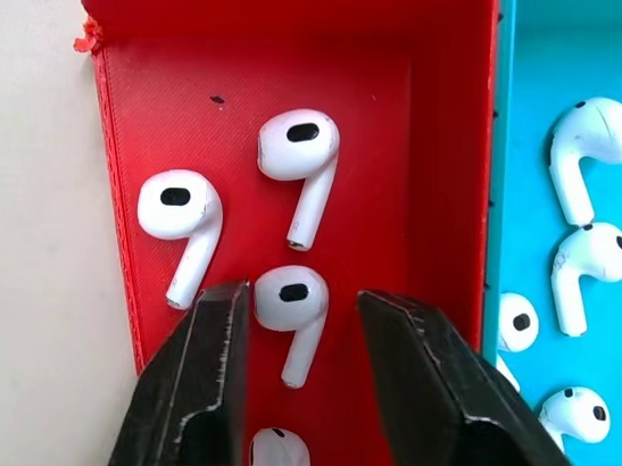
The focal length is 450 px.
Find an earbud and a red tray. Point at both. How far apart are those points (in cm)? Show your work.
Earbud: at (179, 204), depth ≈ 9.3 cm
Red tray: at (400, 71), depth ≈ 10.2 cm
Gap in the image plane ≈ 5.8 cm
Depth gap = 10.2 − 9.3 = 0.9 cm
Straight-line distance = √(gap in the image plane² + depth gap²) = √(5.8² + 0.9²) = 5.9 cm
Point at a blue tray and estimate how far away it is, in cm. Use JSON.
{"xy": [567, 51], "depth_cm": 10.9}
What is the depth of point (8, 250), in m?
0.103
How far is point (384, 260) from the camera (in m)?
0.112
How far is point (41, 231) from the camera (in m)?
0.103
